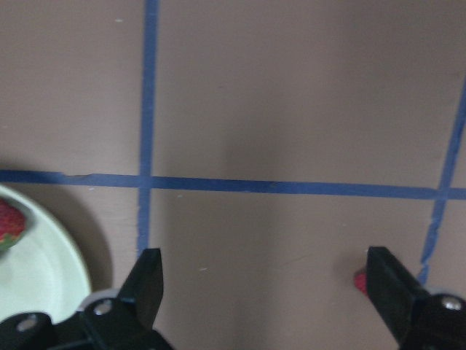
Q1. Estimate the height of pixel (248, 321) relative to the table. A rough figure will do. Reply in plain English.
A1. Relative to the table, the height of pixel (248, 321) is 0 centimeters.

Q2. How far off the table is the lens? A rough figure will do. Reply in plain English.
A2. The camera is 26 centimeters above the table.

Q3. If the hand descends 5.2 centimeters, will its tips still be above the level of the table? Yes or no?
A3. Yes

